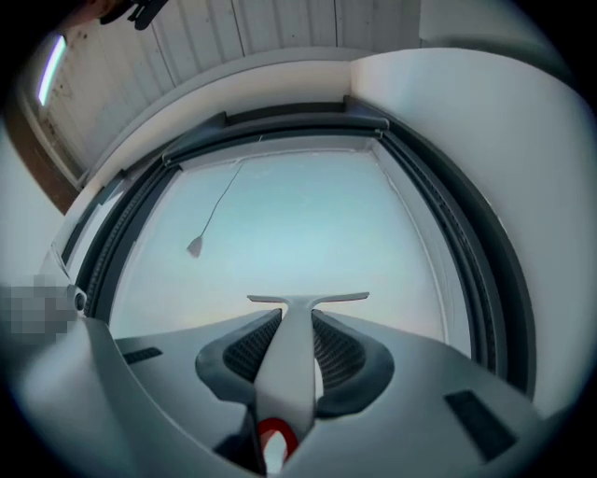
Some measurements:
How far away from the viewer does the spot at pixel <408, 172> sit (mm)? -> Approx. 249 mm.
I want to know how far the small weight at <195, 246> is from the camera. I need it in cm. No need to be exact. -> Approx. 27 cm.
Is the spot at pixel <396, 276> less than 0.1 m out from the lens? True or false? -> False.
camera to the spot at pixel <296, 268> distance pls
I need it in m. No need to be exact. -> Approx. 0.22 m.
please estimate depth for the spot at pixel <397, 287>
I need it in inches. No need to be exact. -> Approx. 7 in.
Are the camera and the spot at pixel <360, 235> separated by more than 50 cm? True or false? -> False.
